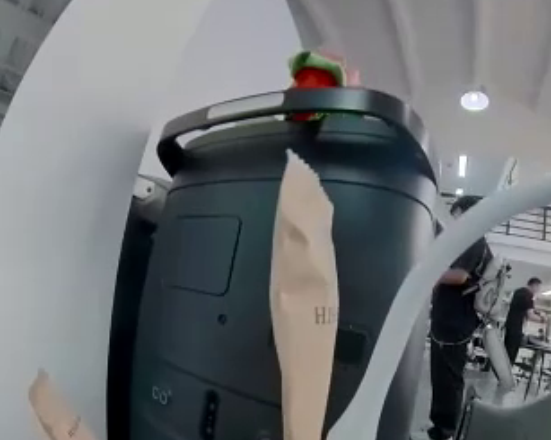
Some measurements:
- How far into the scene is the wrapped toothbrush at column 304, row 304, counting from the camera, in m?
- 0.090m.
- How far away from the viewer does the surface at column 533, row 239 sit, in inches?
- 151.6in.
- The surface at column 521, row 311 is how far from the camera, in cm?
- 273.9cm.
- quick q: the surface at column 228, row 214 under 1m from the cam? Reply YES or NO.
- YES.
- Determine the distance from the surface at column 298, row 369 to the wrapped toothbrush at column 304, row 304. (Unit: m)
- 0.023m.
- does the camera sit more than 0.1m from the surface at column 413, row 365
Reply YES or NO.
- YES.
